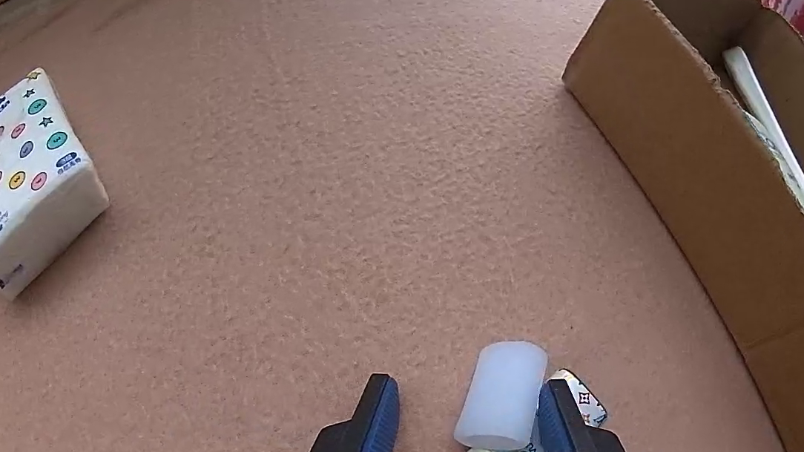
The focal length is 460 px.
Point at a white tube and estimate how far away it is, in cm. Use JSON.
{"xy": [496, 419], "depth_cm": 11.5}
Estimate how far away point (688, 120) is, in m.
0.151
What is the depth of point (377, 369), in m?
0.130
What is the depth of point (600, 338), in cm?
15.5
